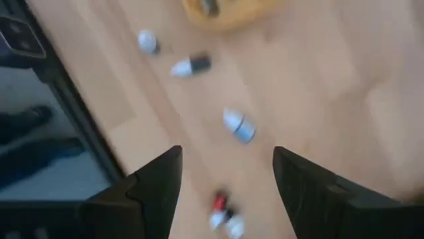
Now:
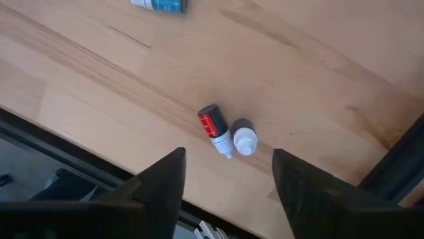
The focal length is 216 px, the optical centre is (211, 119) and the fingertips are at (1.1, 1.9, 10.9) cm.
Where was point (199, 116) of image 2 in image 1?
[216, 194]
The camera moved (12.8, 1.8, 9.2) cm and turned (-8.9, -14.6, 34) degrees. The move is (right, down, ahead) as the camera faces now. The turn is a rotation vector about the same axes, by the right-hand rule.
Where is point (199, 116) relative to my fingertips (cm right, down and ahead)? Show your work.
Same point in image 1: (216, 194)
Lens distortion: small
Without the rotation = (216, 194) rotated by (8.9, 14.6, -34) degrees = (301, 131)
Parallax in x = 301 - 199 = 102 px
Pixels from centre = 301 - 211 = 90 px
Depth = (focal length × move right - pixels from centre × move ahead) / parallax = (216 × 12.8 - 90 × 9.2) / 102 = (2764.8 - 828) / 102 = 1936.8 / 102 = 19.0 cm
Right of the camera = (x - centre x) × depth / focal length = (199 - 211) × 19.0 / 216 = -1.1 cm
Down from the camera = (y - centre y) × depth / focal length = (116 - 119) × 19.0 / 216 = -0.3 cm
From the fingertips = (right, down, depth) - fingertips = (-1.1, -0.3, 19.0) - (1.1, 1.9, 10.9) = (-2.2, -2.2, 8.1) cm
Is that point where the fingertips would close? no
